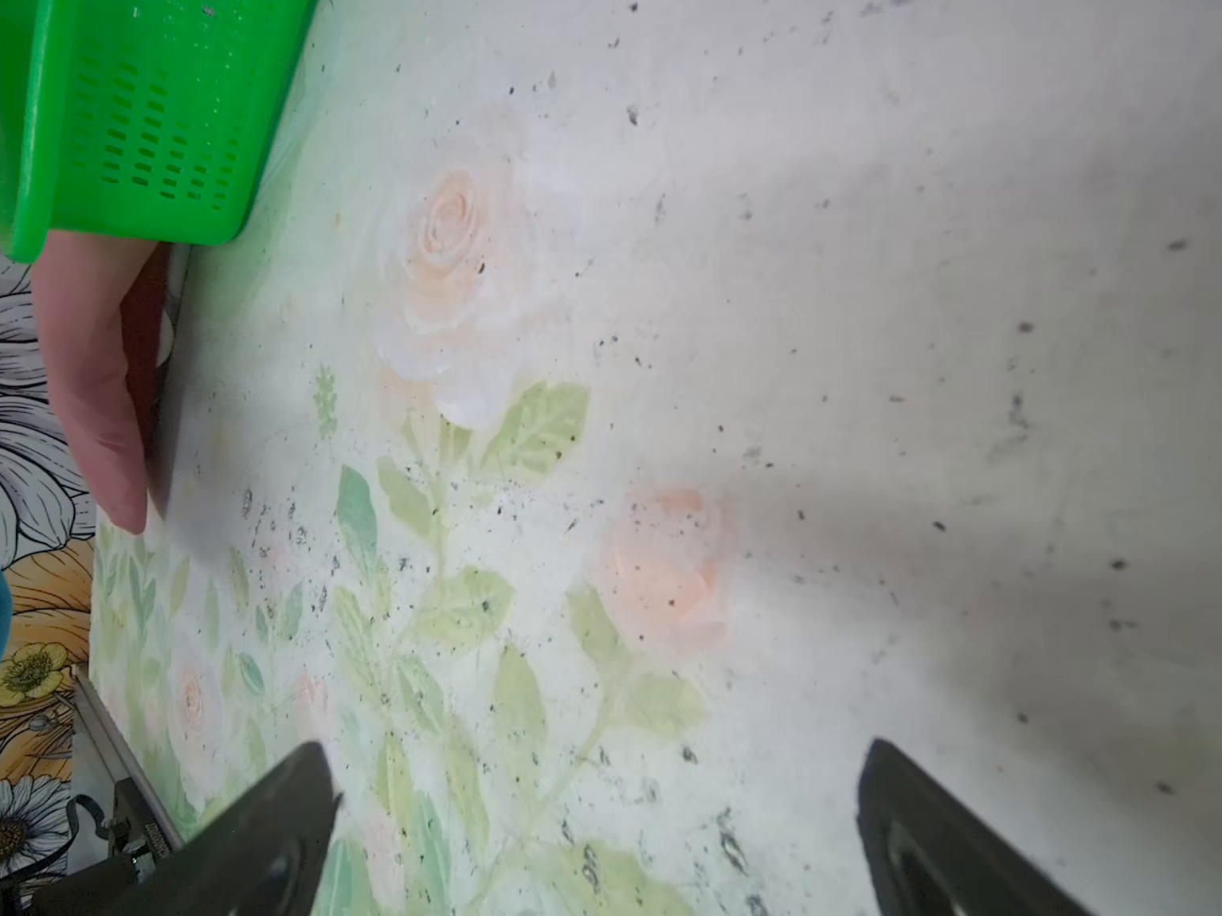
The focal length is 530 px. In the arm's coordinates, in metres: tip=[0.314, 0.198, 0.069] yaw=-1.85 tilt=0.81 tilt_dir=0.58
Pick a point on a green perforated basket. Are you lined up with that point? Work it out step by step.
Green perforated basket: pixel (127, 61)
Spot straight below the gripper: (727, 675)
Offset right in the image ≈ -0.244 m
Offset up in the image ≈ 0.222 m
Image right, in the arm's axes = (cos(yaw), sin(yaw)) = (cos(-1.85), sin(-1.85)) = (-0.276, -0.961)
Image up, in the arm's axes = (-sin(yaw), cos(yaw)) = (0.961, -0.276)
Move = offset right × image right + offset up × image up = -0.244 × (-0.276, -0.961) + 0.222 × (0.961, -0.276) = (0.281, 0.173) m
Target = tip + move = (0.314, 0.198) + (0.281, 0.173) = (0.595, 0.371) m
Length of the move = √(0.281² + 0.173²) = 0.330 m
Lined up (within 0.02 m)? 0.330 ≥ 0.02, so no
